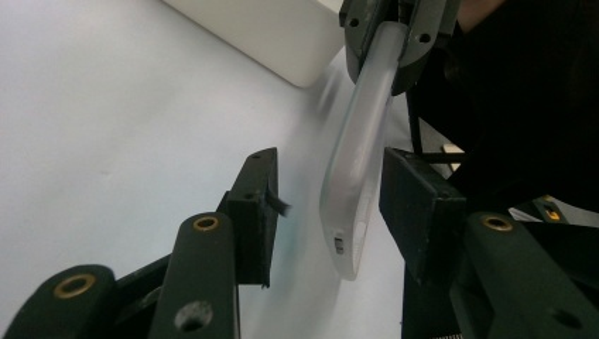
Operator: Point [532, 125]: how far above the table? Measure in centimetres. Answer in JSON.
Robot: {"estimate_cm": 11.8}
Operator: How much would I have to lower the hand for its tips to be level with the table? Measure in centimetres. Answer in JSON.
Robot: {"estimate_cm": 13.0}
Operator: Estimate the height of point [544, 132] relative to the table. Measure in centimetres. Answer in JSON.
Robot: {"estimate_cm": 12.0}
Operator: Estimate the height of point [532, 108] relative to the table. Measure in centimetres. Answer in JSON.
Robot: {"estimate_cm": 12.8}
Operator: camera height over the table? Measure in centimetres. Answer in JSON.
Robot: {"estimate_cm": 21.0}
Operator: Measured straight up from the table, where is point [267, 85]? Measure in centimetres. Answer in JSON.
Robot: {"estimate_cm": 0.0}
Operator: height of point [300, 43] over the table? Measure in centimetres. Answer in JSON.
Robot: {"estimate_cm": 5.1}
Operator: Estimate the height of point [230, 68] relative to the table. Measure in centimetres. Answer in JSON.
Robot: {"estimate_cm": 0.0}
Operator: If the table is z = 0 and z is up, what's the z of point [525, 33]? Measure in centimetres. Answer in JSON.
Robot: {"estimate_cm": 16.4}
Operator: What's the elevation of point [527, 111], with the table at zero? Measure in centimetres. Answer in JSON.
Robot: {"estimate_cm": 12.4}
